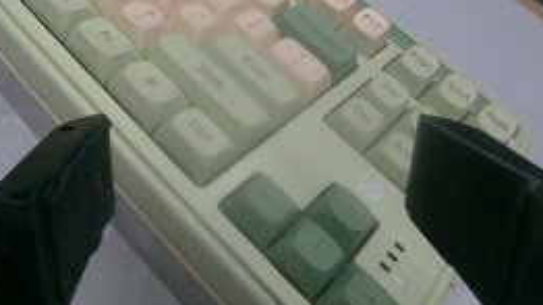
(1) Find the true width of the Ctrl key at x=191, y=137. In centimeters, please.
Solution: 2.2 centimeters
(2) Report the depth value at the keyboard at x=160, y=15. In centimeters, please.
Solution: 16.6 centimeters
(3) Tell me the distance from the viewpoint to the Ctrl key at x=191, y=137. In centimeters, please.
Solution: 13.8 centimeters
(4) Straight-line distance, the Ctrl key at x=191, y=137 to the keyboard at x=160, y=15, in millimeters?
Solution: 54 millimeters
